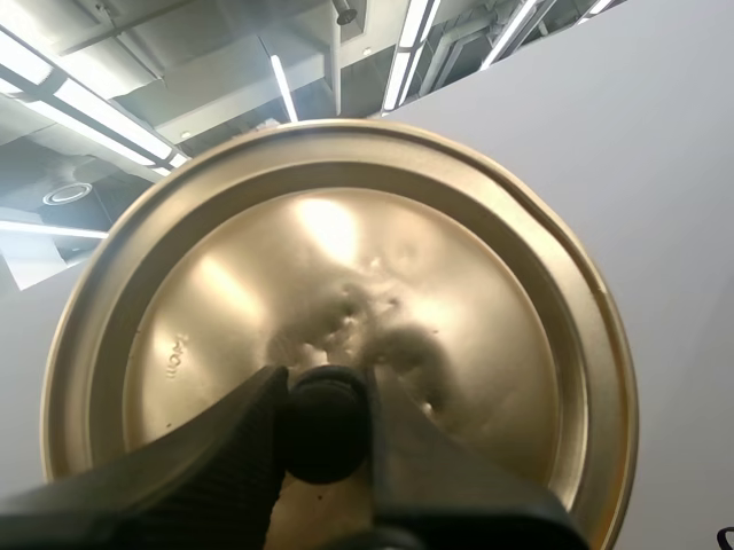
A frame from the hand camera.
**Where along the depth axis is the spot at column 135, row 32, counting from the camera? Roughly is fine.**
2.1 m

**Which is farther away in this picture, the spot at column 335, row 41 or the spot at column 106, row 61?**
The spot at column 335, row 41

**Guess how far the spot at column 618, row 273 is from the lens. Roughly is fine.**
0.5 m

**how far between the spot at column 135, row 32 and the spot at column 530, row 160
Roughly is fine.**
2.3 m

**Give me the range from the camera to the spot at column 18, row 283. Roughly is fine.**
2.4 m

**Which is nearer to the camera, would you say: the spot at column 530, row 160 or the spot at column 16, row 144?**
The spot at column 530, row 160

